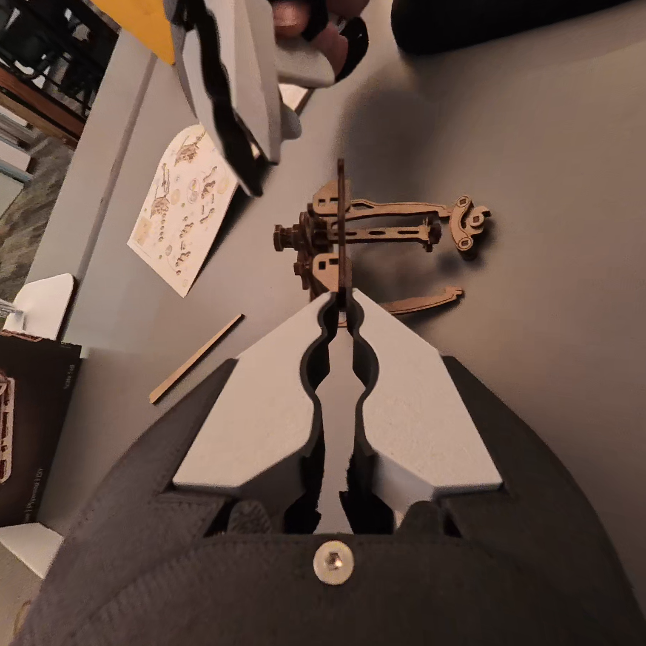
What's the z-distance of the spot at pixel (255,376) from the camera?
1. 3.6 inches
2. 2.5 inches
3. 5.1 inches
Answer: 1
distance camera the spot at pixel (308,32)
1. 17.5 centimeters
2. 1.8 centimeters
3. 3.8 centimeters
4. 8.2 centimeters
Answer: 1
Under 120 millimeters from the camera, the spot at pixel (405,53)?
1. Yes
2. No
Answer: 2
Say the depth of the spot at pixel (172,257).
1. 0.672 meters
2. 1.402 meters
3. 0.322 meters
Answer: 3
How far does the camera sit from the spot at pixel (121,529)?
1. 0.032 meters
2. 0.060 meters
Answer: 2
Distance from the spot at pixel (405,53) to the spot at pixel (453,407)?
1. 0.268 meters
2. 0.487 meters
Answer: 1
